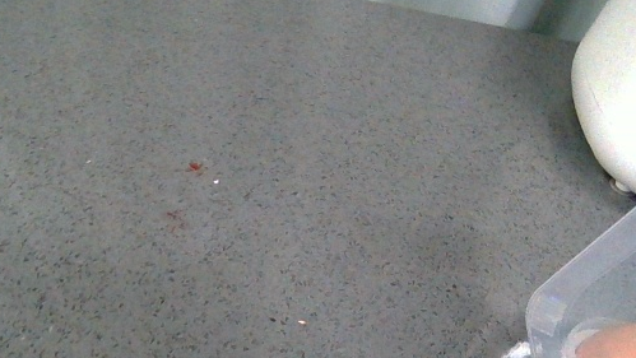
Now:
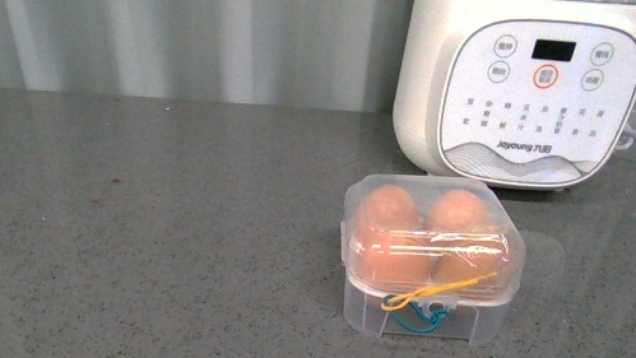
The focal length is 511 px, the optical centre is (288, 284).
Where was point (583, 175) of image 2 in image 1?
out of view
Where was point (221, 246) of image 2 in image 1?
[362, 331]
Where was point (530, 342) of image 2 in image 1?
out of view
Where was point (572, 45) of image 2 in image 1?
out of view
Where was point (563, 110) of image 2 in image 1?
out of view
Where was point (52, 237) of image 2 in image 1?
[122, 294]
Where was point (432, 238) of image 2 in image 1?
out of view
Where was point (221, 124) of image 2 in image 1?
[319, 40]
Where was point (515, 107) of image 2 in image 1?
out of view
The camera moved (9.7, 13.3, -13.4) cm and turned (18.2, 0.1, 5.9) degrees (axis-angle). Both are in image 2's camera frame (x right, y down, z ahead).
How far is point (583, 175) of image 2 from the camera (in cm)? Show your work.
Same point in image 1: out of view, so can't triangulate
Estimated depth ≈ 44.9 cm
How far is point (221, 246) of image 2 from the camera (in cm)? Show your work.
Same point in image 1: (362, 331)
Lens distortion: small
With the camera's turn undone = (362, 331) rotated by (-18.2, -0.1, -5.9) degrees = (381, 496)
Parallax in y = 496 - 246 = 250 px
Pixels from centre = 496 - 284 = 212 px
Depth = (focal length × move down - pixels from centre × move ahead) / parallax = (511 × 13.3 - 212 × (-13.4)) / 250 = (6796.3 - (-2840.8)) / 250 = 9637.1 / 250 = 38.5 cm
